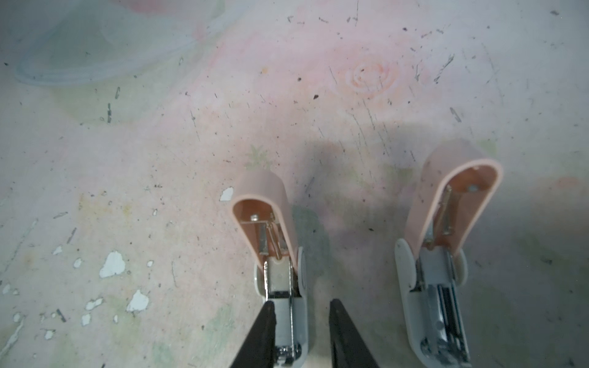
Question: Sideways distance, fingertips to the stapler located at <461, 178>? [centimetres] Answer in a sentence.
Answer: To be in line with the stapler located at <461, 178>, the fingertips should slide 6.5 cm right.

Question: what's the forward distance to the stapler located at <461, 178> from the fingertips along the gripper's axis
[centimetres] Answer in a sentence.
Answer: The approach depth from the fingertips to the stapler located at <461, 178> is about 1.4 cm.

Question: In the wrist cam, what up/down offset separates the end effector's pointing axis from the stapler located at <461, 178>? [centimetres] Answer in a sentence.
Answer: In the wrist camera image, the vertical offset of the stapler located at <461, 178> from the gripper's pointing line is 5.5 cm up.

